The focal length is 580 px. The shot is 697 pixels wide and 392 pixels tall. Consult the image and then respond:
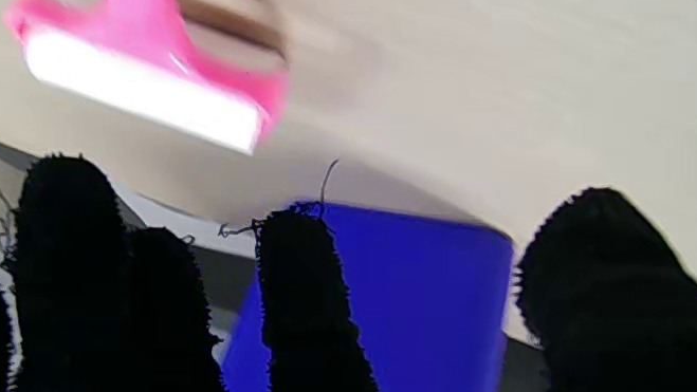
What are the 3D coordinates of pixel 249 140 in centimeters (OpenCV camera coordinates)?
(-4.2, -2.3, 24.2)

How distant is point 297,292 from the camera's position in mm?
122

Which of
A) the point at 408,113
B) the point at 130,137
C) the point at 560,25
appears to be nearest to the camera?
the point at 560,25

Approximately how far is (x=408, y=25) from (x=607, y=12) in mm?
63

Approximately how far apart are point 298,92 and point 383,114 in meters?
0.04

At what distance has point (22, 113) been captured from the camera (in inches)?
15.42

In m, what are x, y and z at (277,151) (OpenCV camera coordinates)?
(-0.043, -0.026, 0.347)

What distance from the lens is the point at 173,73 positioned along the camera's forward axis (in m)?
0.22

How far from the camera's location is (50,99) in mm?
358

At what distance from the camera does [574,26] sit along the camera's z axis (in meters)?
0.21

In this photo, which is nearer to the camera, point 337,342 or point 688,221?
point 337,342

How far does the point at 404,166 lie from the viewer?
322 mm

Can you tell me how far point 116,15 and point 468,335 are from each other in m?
0.25

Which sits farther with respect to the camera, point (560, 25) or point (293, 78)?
point (293, 78)

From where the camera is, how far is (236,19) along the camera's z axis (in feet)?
0.81

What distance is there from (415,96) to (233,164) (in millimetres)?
153

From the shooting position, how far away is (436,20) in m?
0.22

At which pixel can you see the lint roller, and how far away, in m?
[150, 62], 0.211 m
